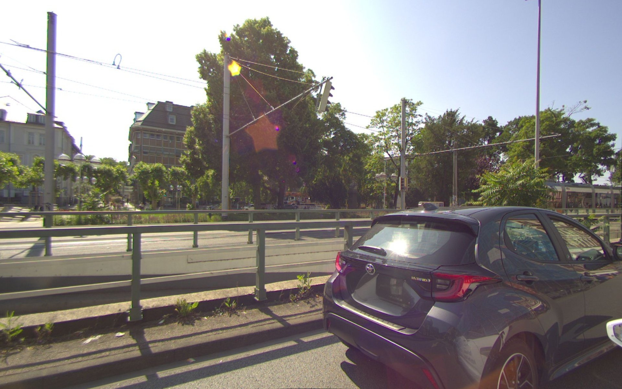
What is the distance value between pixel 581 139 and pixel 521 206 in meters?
51.7

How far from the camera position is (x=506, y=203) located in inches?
344

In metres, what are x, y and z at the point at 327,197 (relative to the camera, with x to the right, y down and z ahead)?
(2.23, 0.16, 51.53)

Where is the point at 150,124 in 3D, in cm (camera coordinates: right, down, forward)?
(-3339, -1423, 6555)

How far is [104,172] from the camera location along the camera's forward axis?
143 feet

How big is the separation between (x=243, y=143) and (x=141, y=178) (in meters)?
29.2

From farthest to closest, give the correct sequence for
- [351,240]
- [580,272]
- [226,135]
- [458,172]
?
[458,172]
[226,135]
[580,272]
[351,240]

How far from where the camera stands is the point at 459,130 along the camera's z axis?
3714 centimetres

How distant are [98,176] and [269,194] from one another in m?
23.2

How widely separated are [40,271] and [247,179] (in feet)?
63.9

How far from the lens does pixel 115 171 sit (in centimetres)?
4495

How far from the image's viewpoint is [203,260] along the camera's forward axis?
8.11 metres

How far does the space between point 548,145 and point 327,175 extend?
33.4 m

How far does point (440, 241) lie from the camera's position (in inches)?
82.3

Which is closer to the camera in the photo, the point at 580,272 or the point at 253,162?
the point at 580,272

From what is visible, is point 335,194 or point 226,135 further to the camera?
point 335,194

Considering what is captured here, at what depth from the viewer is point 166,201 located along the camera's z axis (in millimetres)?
62548

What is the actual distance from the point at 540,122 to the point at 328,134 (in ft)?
100

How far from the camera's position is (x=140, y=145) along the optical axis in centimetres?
6433

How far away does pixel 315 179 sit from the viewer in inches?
2018

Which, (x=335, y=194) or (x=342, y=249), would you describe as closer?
(x=342, y=249)

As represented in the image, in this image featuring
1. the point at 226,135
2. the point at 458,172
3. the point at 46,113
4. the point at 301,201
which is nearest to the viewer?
the point at 46,113

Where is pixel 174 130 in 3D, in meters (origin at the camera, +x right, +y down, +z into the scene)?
(-29.46, -13.57, 67.85)
